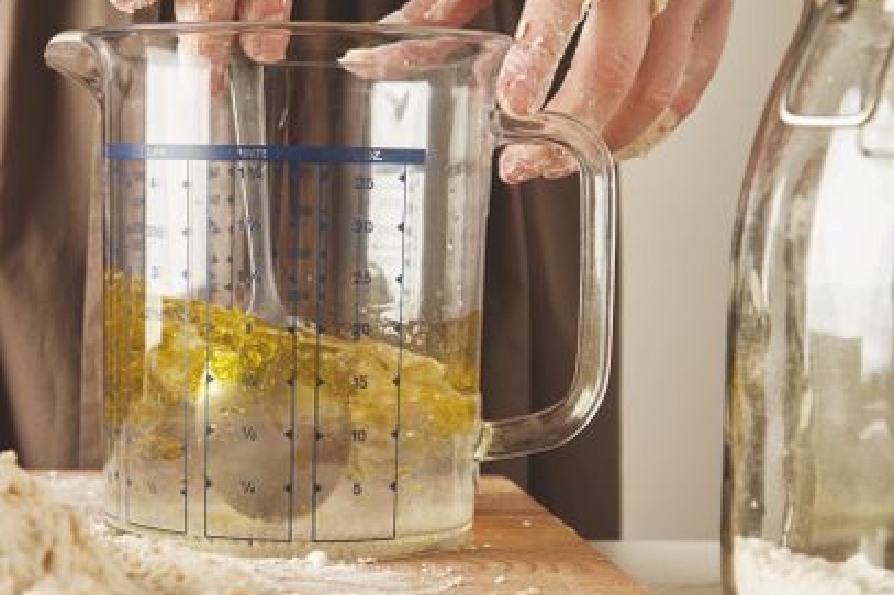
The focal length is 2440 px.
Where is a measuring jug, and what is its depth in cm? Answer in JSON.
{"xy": [310, 279], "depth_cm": 71.4}
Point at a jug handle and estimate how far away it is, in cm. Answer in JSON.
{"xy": [591, 290], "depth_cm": 75.3}
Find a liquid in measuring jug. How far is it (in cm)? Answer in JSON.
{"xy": [286, 427], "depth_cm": 71.6}
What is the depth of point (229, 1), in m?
0.75
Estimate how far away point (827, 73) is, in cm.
64.2
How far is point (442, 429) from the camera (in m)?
0.73
